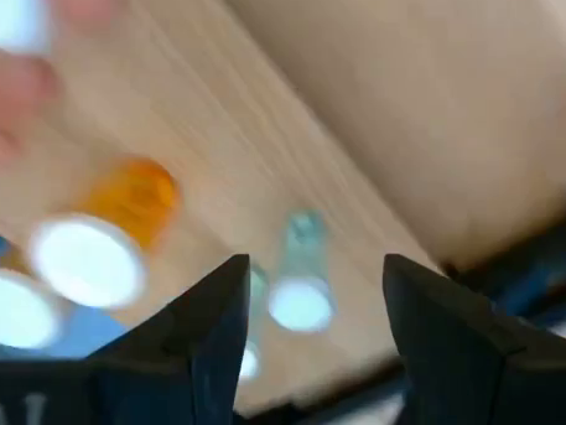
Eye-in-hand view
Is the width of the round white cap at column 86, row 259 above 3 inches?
No
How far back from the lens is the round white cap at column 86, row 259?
Estimated at 16.6 centimeters.
